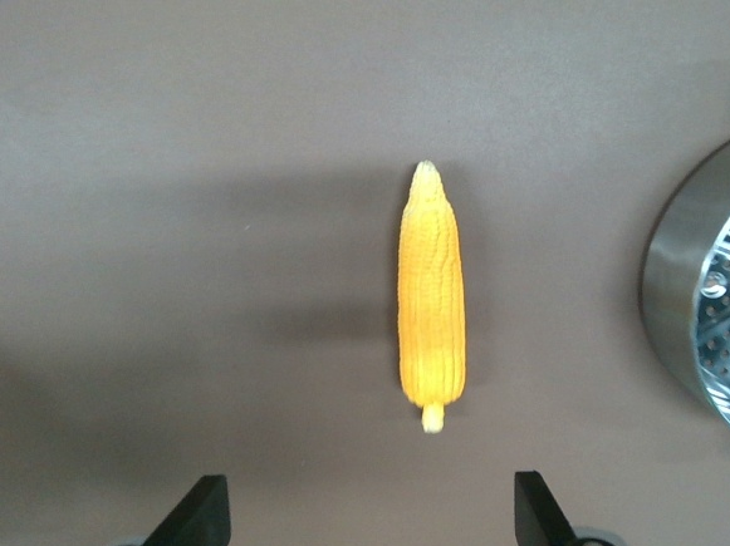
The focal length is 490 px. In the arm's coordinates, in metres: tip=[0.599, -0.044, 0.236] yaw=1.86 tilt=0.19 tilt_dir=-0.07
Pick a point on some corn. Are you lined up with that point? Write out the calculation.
Corn: at (432, 303)
Going straight down, the gripper lands at: (405, 307)
Error right in the picture ~ 0.019 m
Error up in the picture ~ 0.005 m
Picture right, in the arm's axes = (cos(yaw), sin(yaw)) = (cos(1.86), sin(1.86)) = (-0.285, 0.958)
Picture up, in the arm's axes = (-sin(yaw), cos(yaw)) = (-0.958, -0.285)
Move = error right * picture right + error up * picture up = 0.019 * (-0.285, 0.958) + 0.005 * (-0.958, -0.285) = (-0.010, 0.017) m
Target = tip + move = (0.599, -0.044) + (-0.010, 0.017) = (0.589, -0.027) m
Distance to move = sqrt((-0.010)**2 + 0.017**2) = 0.01972 m
Lined up (within 0.02 m)? 0.01972 < 0.02, so yes
